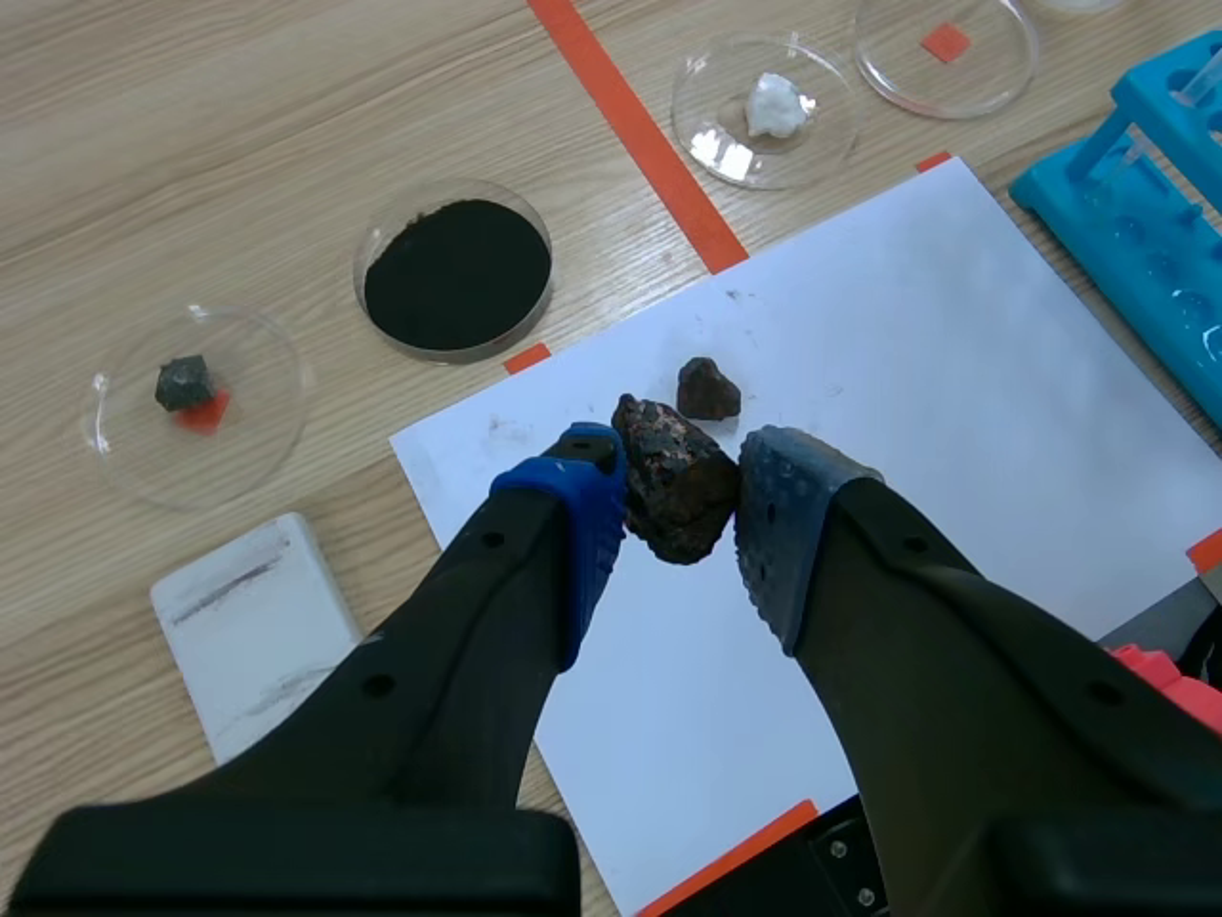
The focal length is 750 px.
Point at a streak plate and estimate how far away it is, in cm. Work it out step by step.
Location: (256, 639)
Opposite edges: (182, 672), (341, 597)
Span in pixels = √((341 - 182)² + (672 - 597)²) = 176 px
Physical span ≈ 6.2 cm
Depth = focal length · physical span / span in pixels = 750 · 6.2 / 176 = 26.4 cm
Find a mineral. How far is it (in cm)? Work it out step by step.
Location: (674, 491)
Opposite edges: (669, 408), (692, 561)
Span in pixels = √((692 - 669)² + (561 - 408)²) = 155 px
Physical span ≈ 2.8 cm
Depth = focal length · physical span / span in pixels = 750 · 2.8 / 155 = 13.5 cm
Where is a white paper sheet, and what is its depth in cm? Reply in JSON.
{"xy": [993, 440], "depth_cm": 30.9}
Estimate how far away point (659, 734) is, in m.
0.273
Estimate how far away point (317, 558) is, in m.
0.284
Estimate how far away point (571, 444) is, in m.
0.130
